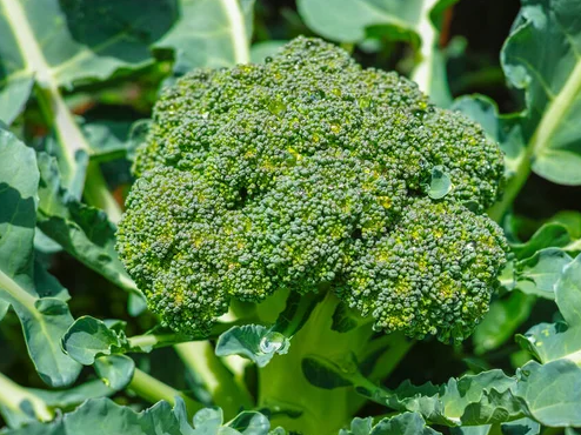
1. What is the real-world size of the broccoli floret at <313, 196> at its longest in inches?
My estimate is 6in.
2. Give the 3D distance separating the large green leaf at <476, 394> and the broccoli floret at <313, 196>. Give it in inches.
That's roughly 4in.
